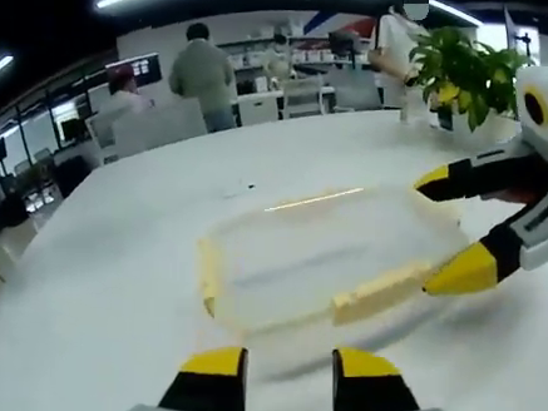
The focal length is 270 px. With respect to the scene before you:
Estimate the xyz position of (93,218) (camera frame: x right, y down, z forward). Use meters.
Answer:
(-0.362, 0.018, 0.440)

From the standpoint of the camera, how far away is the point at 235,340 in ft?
0.60

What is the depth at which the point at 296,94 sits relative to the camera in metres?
2.86

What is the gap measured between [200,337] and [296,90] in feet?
9.96

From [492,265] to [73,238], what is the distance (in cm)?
56.0

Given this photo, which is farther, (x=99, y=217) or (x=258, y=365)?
(x=99, y=217)

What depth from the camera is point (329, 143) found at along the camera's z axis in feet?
2.09

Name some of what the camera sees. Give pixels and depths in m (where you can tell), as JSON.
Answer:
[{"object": "desk", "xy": [83, 292], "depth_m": 0.248}, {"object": "white table", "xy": [83, 330], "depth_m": 0.196}, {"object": "clear plastic food container", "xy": [320, 254]}]

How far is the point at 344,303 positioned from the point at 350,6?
6.74m

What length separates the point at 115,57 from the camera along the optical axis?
4.07 m

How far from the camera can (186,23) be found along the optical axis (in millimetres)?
4328

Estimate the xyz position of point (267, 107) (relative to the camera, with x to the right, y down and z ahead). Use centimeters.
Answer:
(-8.0, -110.1, 281.8)

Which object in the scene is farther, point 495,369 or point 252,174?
point 252,174

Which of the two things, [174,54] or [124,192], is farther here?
[174,54]

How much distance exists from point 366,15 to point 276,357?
24.183 feet

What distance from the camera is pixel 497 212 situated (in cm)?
28.1

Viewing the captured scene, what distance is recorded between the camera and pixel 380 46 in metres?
1.23

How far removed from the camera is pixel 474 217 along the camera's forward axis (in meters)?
0.28
